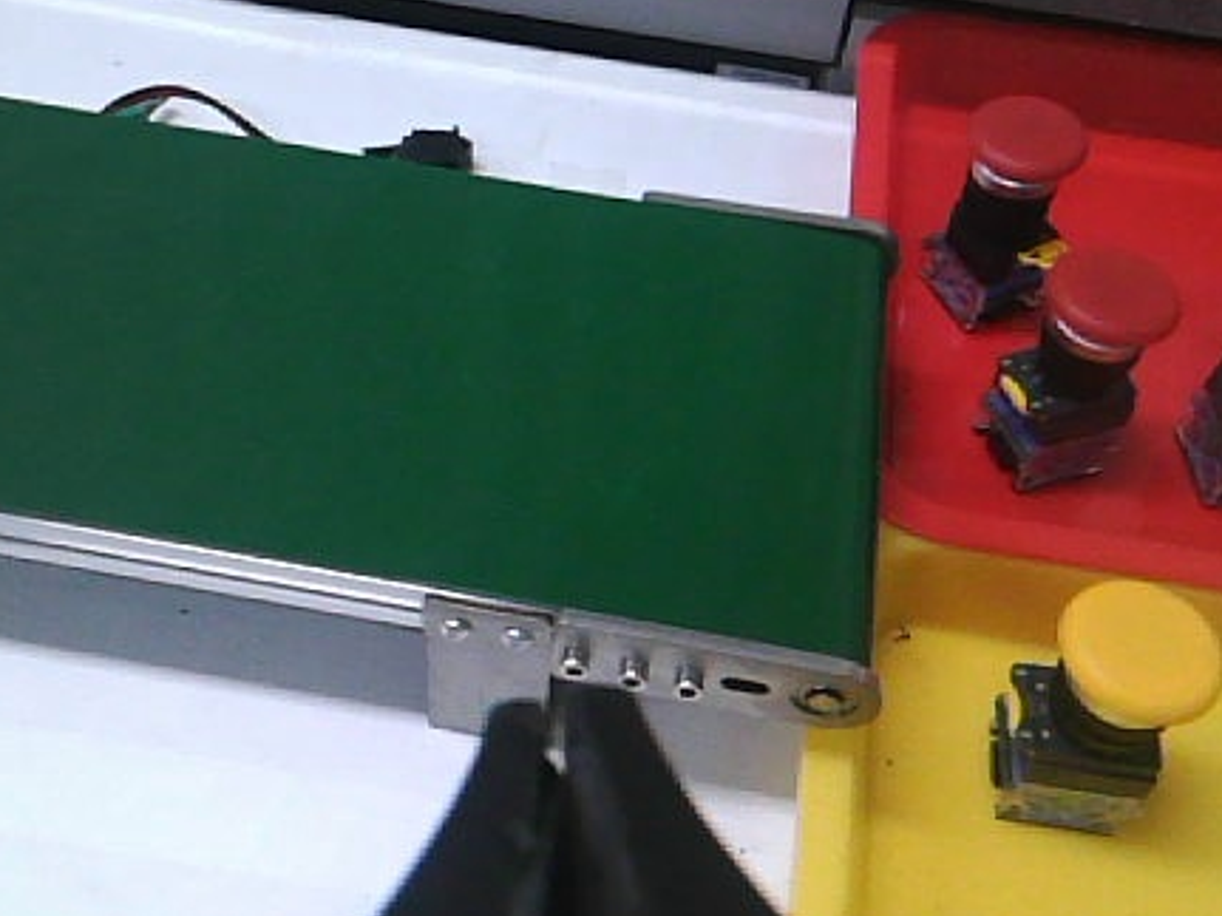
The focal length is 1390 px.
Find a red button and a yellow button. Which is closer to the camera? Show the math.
Red button: pixel (1027, 137), depth ≈ 44.4 cm
Yellow button: pixel (1141, 656), depth ≈ 33.1 cm
Compare the depths: 33.1 < 44.4
Answer: yellow button
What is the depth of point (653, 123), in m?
0.56
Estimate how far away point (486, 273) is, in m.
0.41
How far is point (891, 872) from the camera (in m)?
0.38
